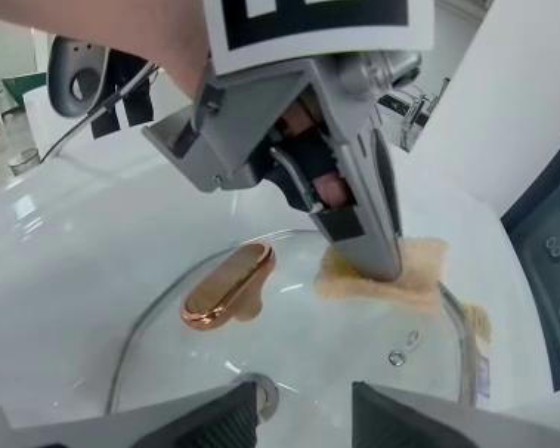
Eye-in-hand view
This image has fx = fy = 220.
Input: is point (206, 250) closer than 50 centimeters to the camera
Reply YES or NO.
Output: YES
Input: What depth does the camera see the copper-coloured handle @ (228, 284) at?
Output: 12.8 centimeters
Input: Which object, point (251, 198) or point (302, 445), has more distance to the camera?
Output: Point (251, 198)
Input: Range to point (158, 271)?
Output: 26.1 centimeters
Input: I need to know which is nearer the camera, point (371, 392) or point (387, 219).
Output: Point (371, 392)
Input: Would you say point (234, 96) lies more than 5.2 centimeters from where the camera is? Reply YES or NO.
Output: YES
